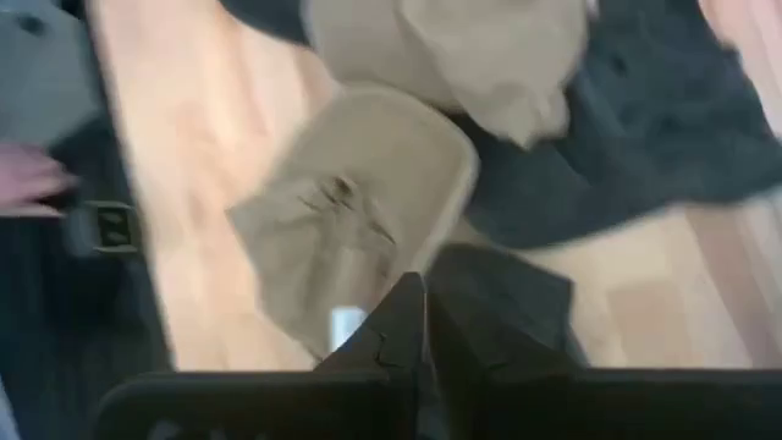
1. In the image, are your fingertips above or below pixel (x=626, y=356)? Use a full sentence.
The fingertips appear above pixel (x=626, y=356) in the image.
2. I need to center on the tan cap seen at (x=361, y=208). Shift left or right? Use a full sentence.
Measured against the claw, the tan cap seen at (x=361, y=208) lies left.
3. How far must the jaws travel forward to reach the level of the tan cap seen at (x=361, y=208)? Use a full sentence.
Depth-wise, along the approach, the tan cap seen at (x=361, y=208) lies in front of the fingers by 199 mm.
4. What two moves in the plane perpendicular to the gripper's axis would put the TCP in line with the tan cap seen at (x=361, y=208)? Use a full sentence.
The sideways and vertical offset from the gripper's axis to the tan cap seen at (x=361, y=208) is 31 mm to the left and 44 mm down.
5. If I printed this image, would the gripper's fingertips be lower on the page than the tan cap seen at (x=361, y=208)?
Yes.
